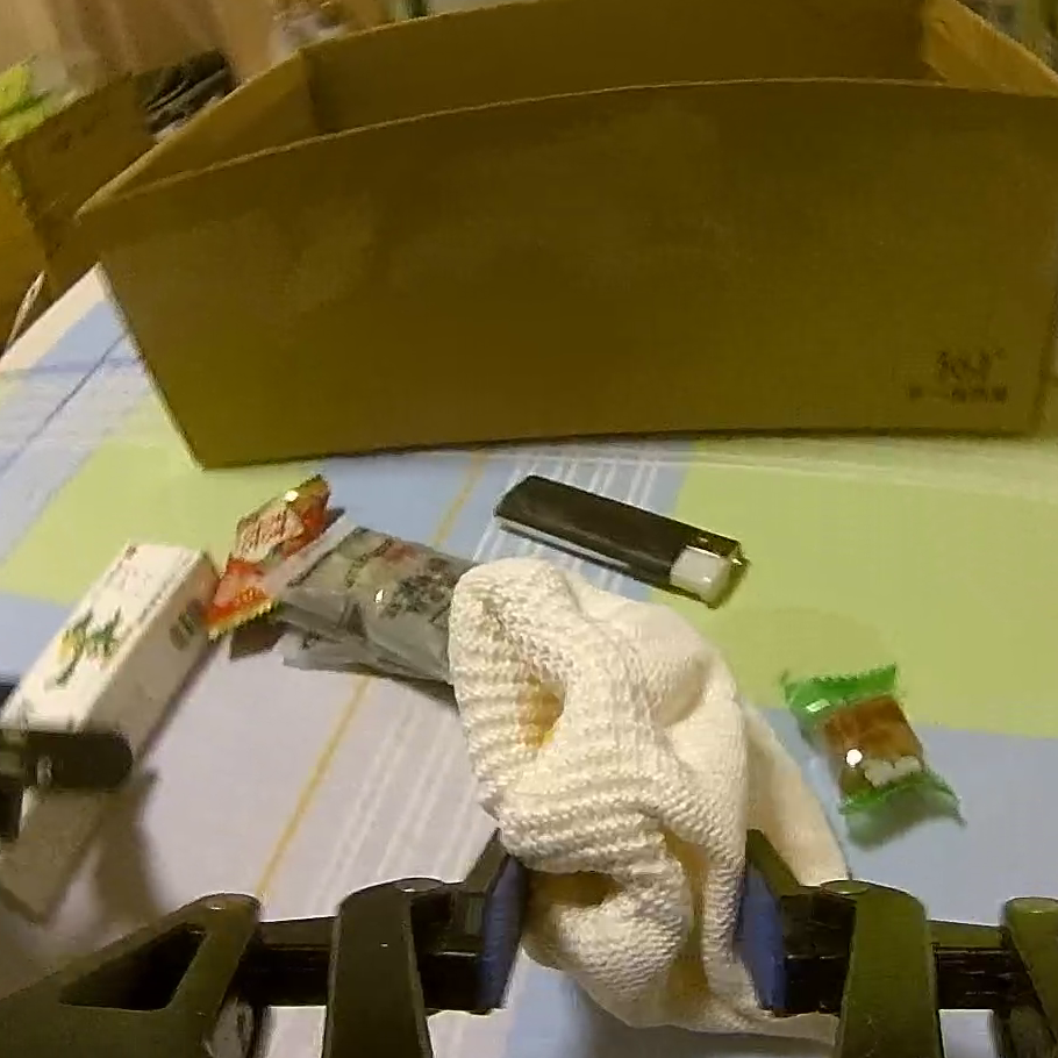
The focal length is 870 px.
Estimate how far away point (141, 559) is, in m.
0.259
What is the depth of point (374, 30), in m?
0.357
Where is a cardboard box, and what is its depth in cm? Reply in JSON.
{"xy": [707, 206], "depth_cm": 23.4}
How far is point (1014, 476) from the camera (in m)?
0.280
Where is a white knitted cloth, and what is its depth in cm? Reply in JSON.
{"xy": [623, 767], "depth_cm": 11.7}
